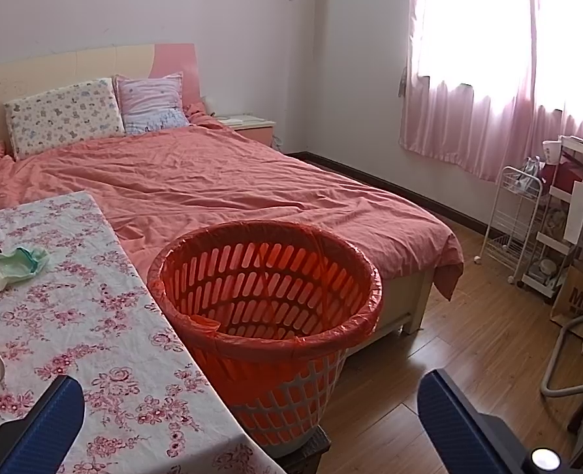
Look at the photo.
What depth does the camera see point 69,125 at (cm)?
188.2 cm
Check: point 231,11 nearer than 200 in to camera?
yes
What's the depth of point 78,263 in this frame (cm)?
43.0 cm
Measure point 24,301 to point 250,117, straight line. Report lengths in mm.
2682 mm
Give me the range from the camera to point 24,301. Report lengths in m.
0.353 m
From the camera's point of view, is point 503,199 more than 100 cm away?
yes
